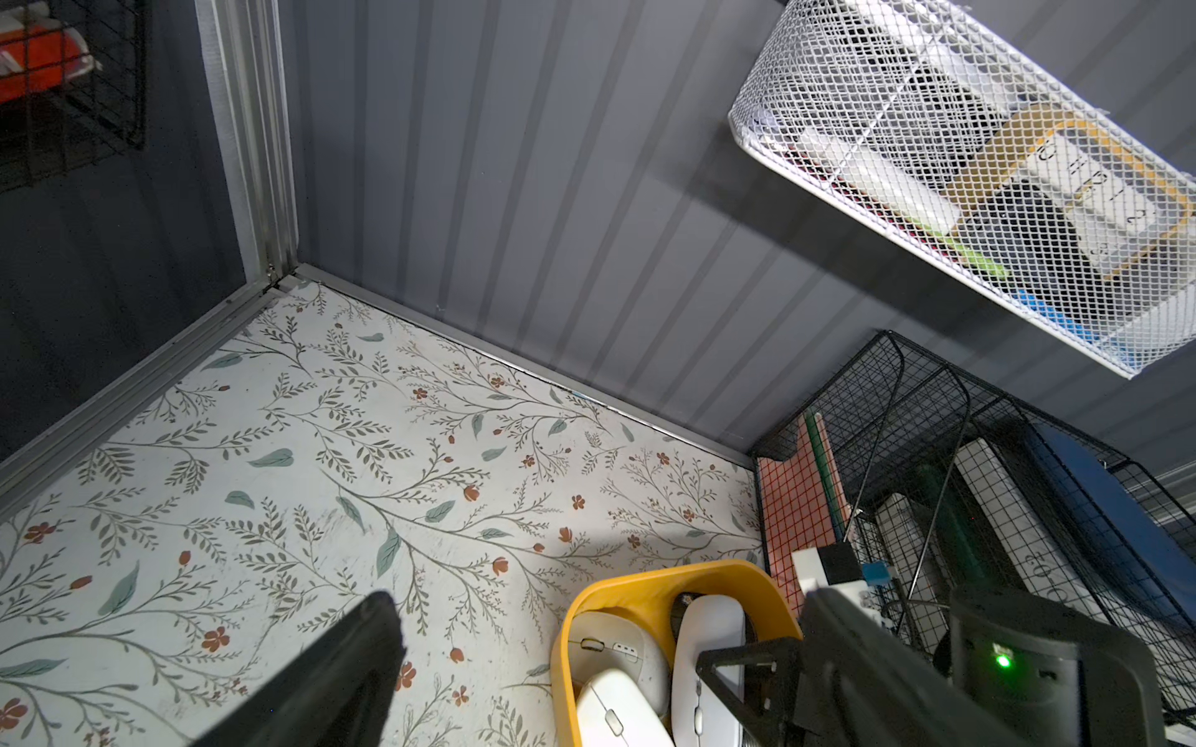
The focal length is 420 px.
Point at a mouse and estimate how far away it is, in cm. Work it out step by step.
Location: (608, 642)
Edges: (568, 636), (669, 679)
Apparent size = √((669 - 568)² + (679 - 636)²) = 110 px
True size ≈ 9.1 cm
Distance from the camera = focal length × true size / apparent size = 420 × 9.1 / 110 = 34.7 cm
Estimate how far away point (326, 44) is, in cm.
39.8
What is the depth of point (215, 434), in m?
0.368
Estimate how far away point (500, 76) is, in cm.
39.5
